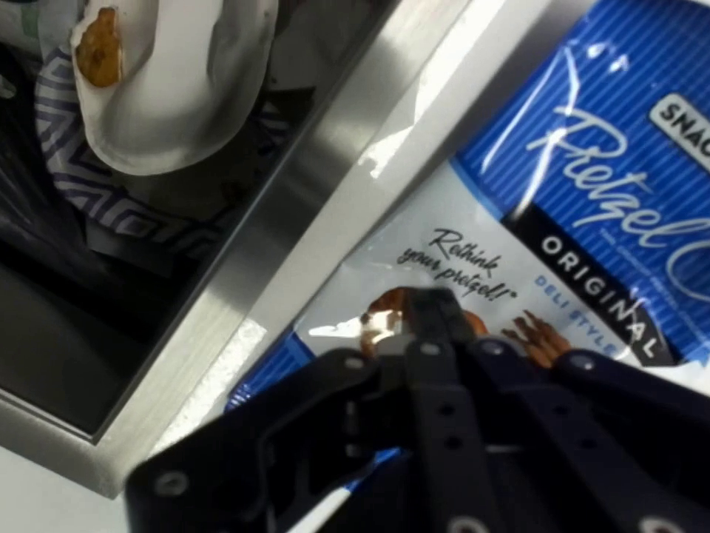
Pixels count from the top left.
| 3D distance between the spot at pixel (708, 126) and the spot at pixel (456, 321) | 3in |
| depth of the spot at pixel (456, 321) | 6in |
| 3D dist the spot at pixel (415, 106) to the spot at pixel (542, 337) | 3in |
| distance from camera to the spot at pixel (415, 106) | 7in |
